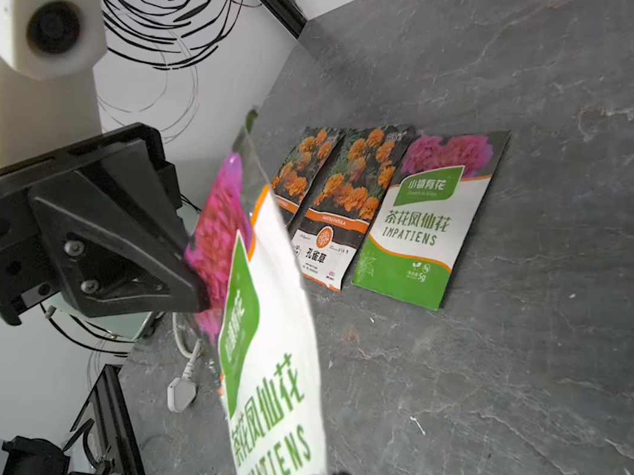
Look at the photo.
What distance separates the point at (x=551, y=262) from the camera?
9.8 in

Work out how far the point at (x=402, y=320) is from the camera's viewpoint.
12.4 in

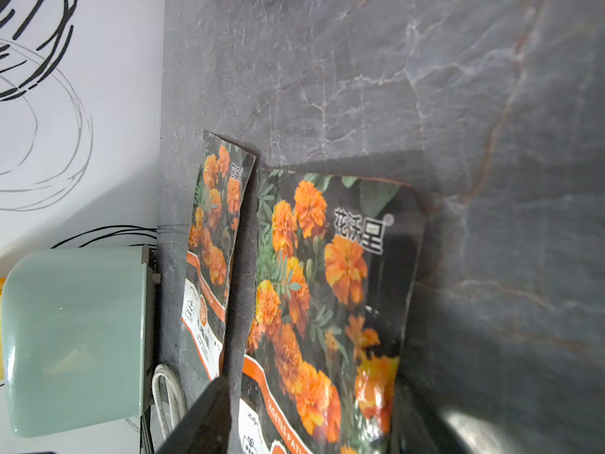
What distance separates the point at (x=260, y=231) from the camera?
6.5 in

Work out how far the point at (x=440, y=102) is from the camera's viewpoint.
3.3 in

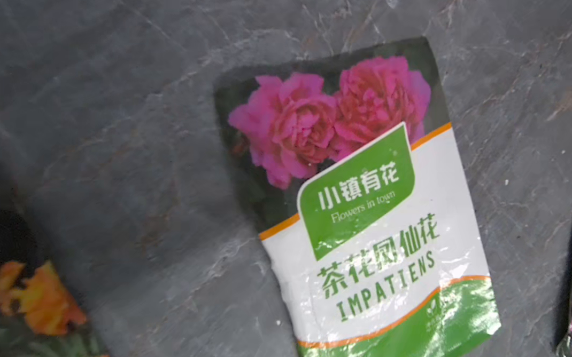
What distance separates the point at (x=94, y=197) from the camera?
5.4 in

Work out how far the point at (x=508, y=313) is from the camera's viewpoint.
7.1 in

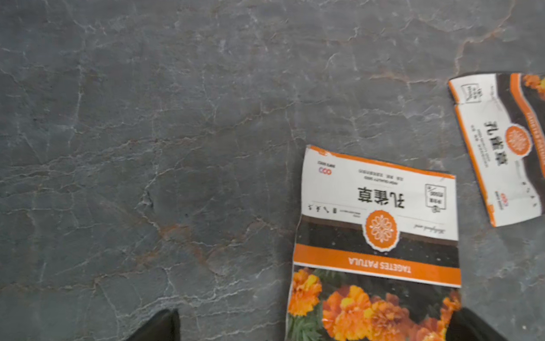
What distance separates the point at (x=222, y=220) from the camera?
7.1 in

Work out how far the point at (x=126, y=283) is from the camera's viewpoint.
6.6 in

